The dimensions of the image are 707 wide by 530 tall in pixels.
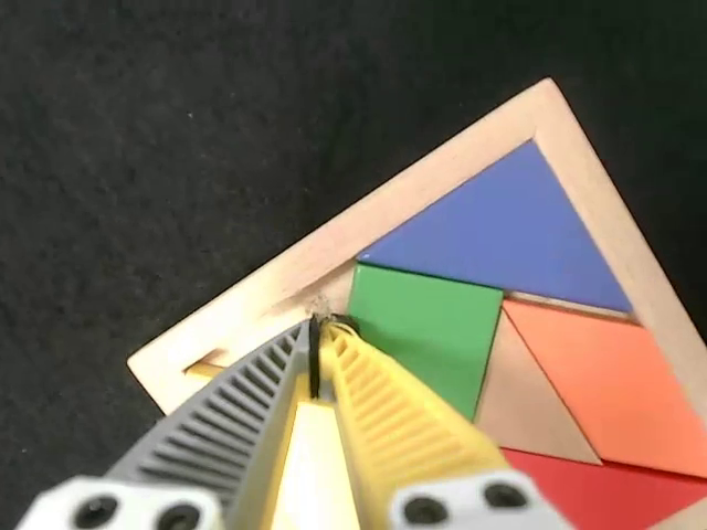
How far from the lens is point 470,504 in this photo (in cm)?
7.2

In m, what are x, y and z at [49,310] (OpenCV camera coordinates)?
(-0.071, 0.013, 0.122)

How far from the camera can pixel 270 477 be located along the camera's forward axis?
0.305 feet

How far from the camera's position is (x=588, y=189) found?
0.111 metres

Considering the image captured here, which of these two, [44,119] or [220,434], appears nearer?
[220,434]

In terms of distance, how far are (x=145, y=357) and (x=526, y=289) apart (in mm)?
91

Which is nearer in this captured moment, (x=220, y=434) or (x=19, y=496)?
(x=220, y=434)

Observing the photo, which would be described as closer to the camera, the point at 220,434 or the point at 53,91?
the point at 220,434

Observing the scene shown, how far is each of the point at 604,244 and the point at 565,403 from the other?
1.57 inches

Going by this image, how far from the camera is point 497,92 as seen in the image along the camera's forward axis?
11.1 cm

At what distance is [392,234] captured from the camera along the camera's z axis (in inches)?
4.54

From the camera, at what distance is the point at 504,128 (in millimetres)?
108

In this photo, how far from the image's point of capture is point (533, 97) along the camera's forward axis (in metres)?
0.107

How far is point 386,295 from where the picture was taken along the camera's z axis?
11.9cm

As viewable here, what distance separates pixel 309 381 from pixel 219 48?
77 millimetres

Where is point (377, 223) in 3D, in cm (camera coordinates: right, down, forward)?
(0.8, -0.8, 11.5)

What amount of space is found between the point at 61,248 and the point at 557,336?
0.389 ft

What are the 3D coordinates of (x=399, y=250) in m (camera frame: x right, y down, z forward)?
(0.013, -0.002, 0.116)

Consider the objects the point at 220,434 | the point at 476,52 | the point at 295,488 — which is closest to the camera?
the point at 220,434

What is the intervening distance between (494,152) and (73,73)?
9.4cm

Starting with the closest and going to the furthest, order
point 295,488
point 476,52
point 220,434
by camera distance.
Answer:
point 220,434, point 476,52, point 295,488

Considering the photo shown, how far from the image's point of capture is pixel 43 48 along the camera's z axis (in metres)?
0.111

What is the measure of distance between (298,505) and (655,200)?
11.4cm
